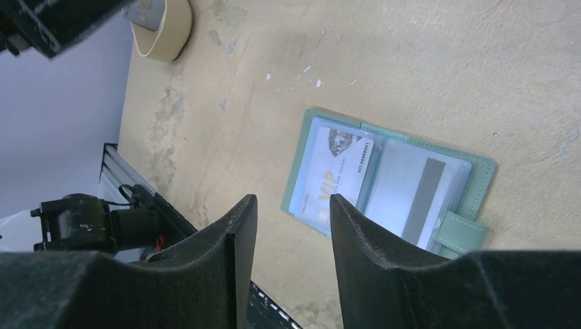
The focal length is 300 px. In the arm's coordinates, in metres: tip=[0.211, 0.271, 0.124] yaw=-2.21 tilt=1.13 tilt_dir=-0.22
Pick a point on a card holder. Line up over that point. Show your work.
Card holder: pixel (460, 231)
Where the gripper would land: (381, 197)
Offset right in the image: about 0.054 m
Offset up in the image: about -0.021 m
Image right, in the arm's axes = (cos(yaw), sin(yaw)) = (cos(-2.21), sin(-2.21)) = (-0.597, -0.803)
Image up, in the arm's axes = (-sin(yaw), cos(yaw)) = (0.803, -0.597)
Move = offset right * image right + offset up * image up = 0.054 * (-0.597, -0.803) + (-0.021) * (0.803, -0.597) = (-0.049, -0.031) m
Goal = tip + move = (0.211, 0.271) + (-0.049, -0.031) = (0.162, 0.240) m
Distance to move = sqrt((-0.049)^2 + (-0.031)^2) = 0.058 m
Lined up before the move (within 0.02 m)? 0.058 >= 0.02, so no
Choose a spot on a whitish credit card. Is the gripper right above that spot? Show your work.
Whitish credit card: pixel (342, 150)
Where the gripper would land: (381, 197)
Offset right in the image: about -0.033 m
Offset up in the image: about 0.039 m
Image right, in the arm's axes = (cos(yaw), sin(yaw)) = (cos(-2.21), sin(-2.21)) = (-0.597, -0.803)
Image up, in the arm's axes = (-sin(yaw), cos(yaw)) = (0.803, -0.597)
Move = offset right * image right + offset up * image up = -0.033 * (-0.597, -0.803) + 0.039 * (0.803, -0.597) = (0.051, 0.003) m
Goal = tip + move = (0.211, 0.271) + (0.051, 0.003) = (0.262, 0.274) m
Distance to move = sqrt(0.051^2 + 0.003^2) = 0.051 m
Lined up (within 0.02 m)? 0.051 >= 0.02, so no
